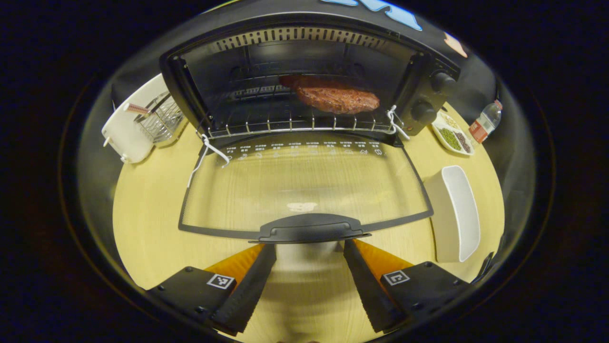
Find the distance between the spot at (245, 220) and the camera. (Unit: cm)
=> 15.6 centimetres.
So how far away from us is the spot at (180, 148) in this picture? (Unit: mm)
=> 213 millimetres.
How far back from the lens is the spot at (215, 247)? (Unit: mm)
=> 140 millimetres.
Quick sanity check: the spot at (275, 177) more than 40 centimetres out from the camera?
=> No.
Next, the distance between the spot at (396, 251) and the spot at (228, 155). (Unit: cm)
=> 26.6 centimetres.
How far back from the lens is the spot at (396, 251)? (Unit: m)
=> 0.137 metres.
